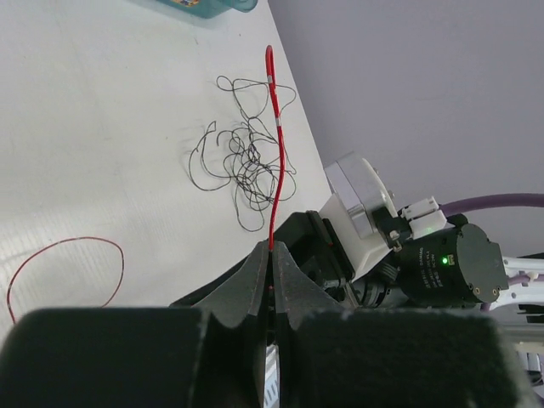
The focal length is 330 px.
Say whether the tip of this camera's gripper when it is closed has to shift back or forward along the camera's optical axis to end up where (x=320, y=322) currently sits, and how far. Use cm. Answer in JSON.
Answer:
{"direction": "back", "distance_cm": 11.7}

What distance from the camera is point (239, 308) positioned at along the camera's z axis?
0.075 m

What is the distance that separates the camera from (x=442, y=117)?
706mm

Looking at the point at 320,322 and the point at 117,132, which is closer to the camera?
the point at 320,322

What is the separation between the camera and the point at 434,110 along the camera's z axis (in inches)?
27.96

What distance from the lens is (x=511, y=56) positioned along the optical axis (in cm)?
61.7

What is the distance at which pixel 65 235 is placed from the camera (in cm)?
33.4

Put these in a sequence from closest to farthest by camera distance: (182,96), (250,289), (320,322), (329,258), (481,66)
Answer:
(320,322), (250,289), (329,258), (182,96), (481,66)

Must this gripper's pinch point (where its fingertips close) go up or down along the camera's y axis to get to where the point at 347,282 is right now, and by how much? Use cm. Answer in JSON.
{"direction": "down", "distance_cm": 3.2}

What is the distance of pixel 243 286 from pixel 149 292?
1.119ft

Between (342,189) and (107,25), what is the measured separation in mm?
406

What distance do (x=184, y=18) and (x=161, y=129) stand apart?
218mm

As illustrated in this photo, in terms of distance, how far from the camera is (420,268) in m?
0.241

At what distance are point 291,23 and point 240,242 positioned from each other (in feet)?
1.961

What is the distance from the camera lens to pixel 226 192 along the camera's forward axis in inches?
20.91

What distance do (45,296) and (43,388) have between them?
34.9cm

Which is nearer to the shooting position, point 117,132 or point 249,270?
point 249,270

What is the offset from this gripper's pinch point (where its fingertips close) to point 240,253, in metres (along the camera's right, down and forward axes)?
(-0.052, 0.053, 0.376)

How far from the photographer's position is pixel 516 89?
62.6cm

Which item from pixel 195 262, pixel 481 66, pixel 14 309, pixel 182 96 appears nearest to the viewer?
pixel 14 309

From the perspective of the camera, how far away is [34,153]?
0.329 m

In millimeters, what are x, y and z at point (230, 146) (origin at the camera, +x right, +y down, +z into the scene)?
(-73, -105, 562)

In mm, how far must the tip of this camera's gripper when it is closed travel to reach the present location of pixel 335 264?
88

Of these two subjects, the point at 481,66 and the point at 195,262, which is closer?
the point at 195,262

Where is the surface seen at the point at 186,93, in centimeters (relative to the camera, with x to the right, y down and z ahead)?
(-13.4, -17.7, 50.8)

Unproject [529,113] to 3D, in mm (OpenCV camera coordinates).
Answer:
(483, -182, 625)

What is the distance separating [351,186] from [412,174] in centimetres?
63.7
